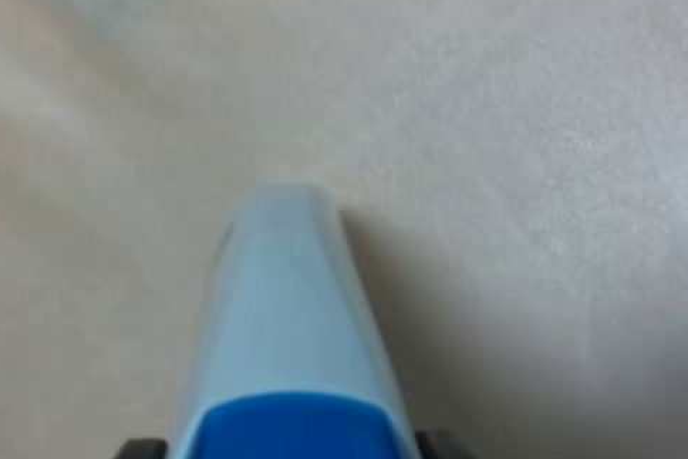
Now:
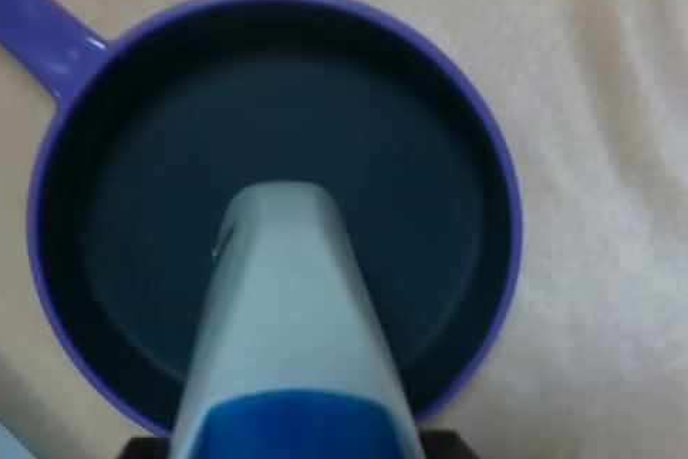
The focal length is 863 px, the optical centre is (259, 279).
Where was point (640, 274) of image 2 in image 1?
[13, 280]
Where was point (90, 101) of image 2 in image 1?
out of view
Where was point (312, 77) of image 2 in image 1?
out of view
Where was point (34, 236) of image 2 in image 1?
out of view
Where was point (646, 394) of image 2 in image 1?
[68, 404]
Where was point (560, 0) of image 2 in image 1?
out of view
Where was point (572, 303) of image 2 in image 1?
out of view
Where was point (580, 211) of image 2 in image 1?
out of view
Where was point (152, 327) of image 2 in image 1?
out of view
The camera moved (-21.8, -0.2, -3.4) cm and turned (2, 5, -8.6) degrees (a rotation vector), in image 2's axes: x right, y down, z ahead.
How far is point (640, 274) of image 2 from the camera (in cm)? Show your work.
In image 1: (13, 280)
Lens distortion: small
With the camera's turn undone = (13, 280) rotated by (-2, -5, 8.6) degrees = (-70, 267)
Parallax in x = -70 - 640 = -710 px
Pixels from centre = -70 - 259 = -329 px
Depth = (focal length * move right - pixels from centre * move ahead) / parallax = (863 * (-21.8) - (-329) * (-3.4)) / (-710) = (-18813.4 - 1118.6) / (-710) = -19932 / (-710) = 28.1 cm
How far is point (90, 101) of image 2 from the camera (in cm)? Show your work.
In image 1: out of view, so can't triangulate
Depth by eye: about 25.9 cm
